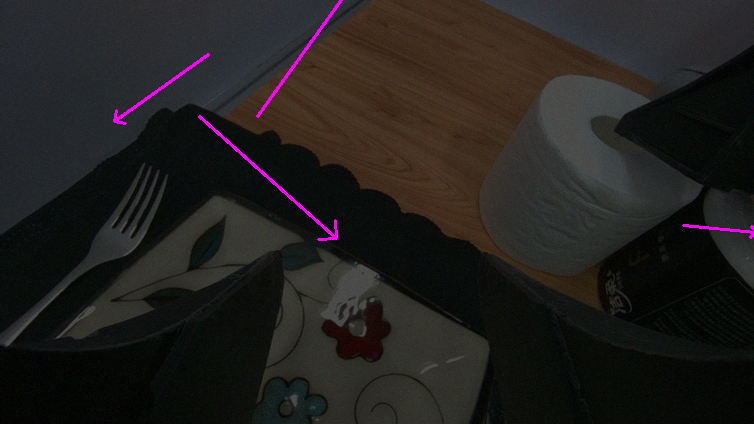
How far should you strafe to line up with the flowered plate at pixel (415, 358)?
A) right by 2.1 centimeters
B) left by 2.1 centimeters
A

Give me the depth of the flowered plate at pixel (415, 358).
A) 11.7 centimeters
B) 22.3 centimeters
B

